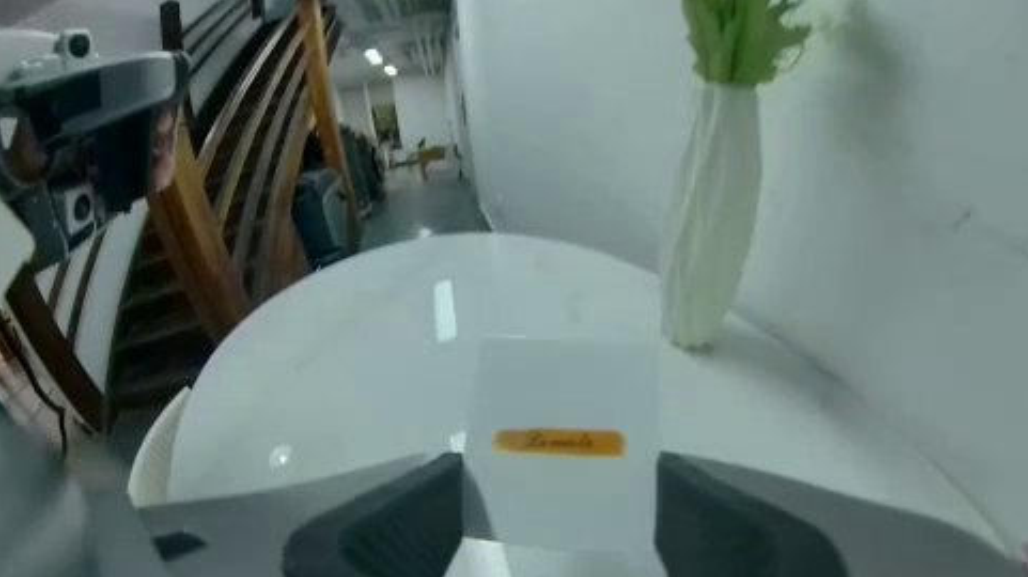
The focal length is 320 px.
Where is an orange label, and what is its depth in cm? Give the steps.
Position in the image: (561, 439)
Opposite edges: (494, 439), (625, 445)
Size in pixels = √((625 - 494)² + (445 - 439)²) = 131 px
True size ≈ 4.2 cm
Distance = focal length × true size / size in pixels = 320 × 4.2 / 131 = 10.3 cm
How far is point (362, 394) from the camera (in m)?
0.248
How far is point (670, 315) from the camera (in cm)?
27.9
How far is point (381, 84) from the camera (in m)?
3.595
